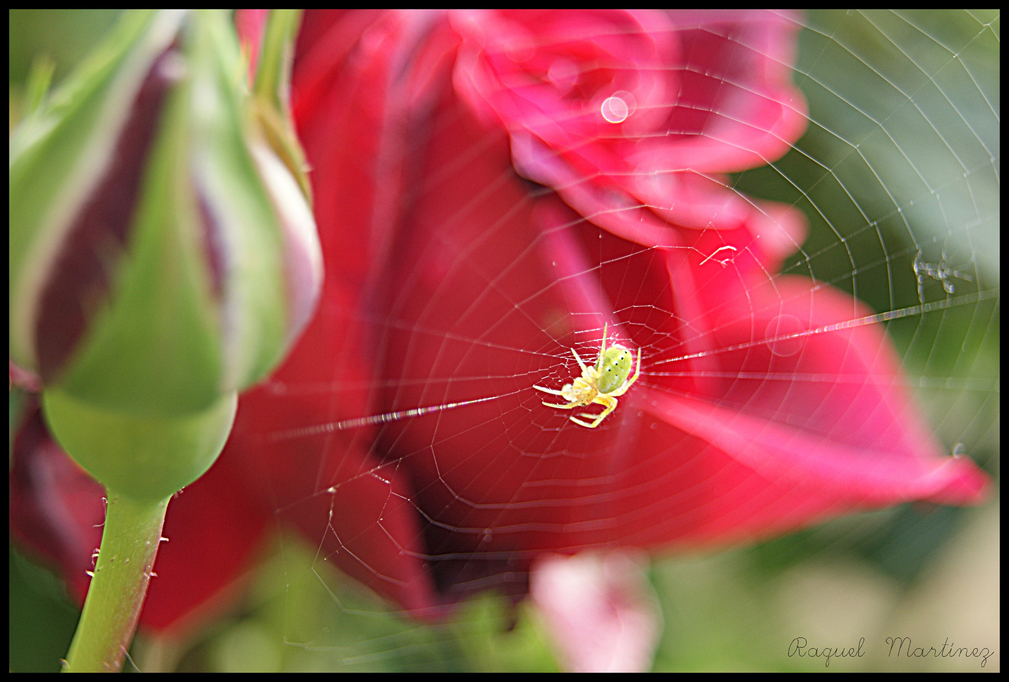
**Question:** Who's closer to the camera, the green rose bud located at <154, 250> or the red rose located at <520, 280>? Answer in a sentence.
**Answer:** Between the green rose bud located at <154, 250> and the red rose located at <520, 280>, the one that comes first in depth is the green rose bud.

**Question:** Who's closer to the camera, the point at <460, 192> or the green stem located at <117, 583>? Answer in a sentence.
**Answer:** Between the point at <460, 192> and the green stem located at <117, 583>, the one that comes first in depth is the green stem located at <117, 583>.

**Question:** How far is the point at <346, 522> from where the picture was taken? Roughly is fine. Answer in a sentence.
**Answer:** The estimated depth of the point at <346, 522> from the camera is 12 centimeters.

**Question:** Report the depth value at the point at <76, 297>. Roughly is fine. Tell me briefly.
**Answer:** The point at <76, 297> sits 7 centimeters from the camera.

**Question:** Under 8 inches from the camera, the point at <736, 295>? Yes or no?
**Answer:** yes

